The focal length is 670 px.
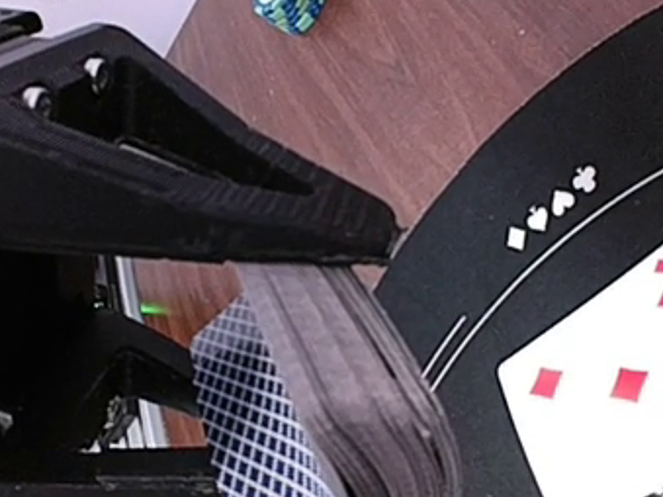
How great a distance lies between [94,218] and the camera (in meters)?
0.094

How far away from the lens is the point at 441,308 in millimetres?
245

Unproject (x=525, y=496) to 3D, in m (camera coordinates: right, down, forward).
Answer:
(0.063, 0.081, 0.201)

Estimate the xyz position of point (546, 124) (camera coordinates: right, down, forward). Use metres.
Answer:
(0.075, -0.043, 0.220)

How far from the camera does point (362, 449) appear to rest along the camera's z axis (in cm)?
7.9

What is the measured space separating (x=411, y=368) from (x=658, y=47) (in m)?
0.159

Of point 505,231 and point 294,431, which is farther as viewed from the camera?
point 505,231

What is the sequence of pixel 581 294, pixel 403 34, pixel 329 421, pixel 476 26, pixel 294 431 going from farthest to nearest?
1. pixel 403 34
2. pixel 476 26
3. pixel 581 294
4. pixel 294 431
5. pixel 329 421

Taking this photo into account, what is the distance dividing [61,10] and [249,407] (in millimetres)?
513

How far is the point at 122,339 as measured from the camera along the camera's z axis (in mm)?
162

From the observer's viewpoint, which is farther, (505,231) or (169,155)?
(505,231)

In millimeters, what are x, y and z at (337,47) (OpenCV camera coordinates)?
(3, -103, 332)

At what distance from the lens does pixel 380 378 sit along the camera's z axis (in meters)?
0.083

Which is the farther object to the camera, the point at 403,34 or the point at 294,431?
the point at 403,34

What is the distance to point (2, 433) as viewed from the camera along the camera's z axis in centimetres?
14.0

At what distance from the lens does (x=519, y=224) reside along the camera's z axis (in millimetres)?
223

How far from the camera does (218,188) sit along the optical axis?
0.335 ft

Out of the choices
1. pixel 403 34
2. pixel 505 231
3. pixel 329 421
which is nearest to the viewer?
pixel 329 421

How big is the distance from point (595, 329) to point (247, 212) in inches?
5.27

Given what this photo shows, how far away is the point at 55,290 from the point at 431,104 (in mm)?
176

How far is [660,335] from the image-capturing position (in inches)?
6.84

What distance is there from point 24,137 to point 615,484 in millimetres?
176

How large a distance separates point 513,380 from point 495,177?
0.073 metres
